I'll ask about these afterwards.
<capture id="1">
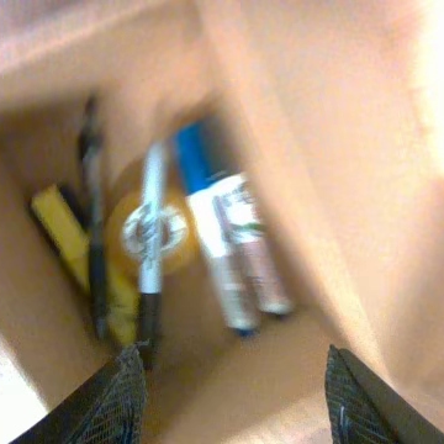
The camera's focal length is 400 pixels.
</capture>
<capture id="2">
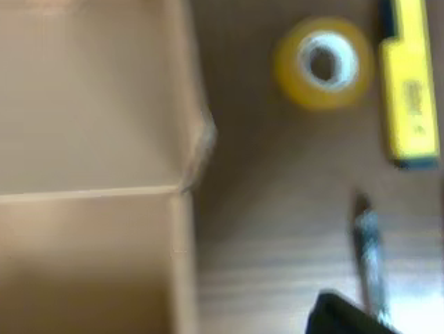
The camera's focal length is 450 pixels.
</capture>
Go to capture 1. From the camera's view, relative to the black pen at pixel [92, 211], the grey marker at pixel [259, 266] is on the right.
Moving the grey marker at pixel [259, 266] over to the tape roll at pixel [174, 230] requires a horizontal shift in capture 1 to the left.
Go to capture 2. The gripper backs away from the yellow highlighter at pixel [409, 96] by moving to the left.
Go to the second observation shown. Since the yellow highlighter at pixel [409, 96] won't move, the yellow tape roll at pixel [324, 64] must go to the right in the image to meet it.
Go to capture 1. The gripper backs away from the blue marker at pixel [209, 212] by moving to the right.
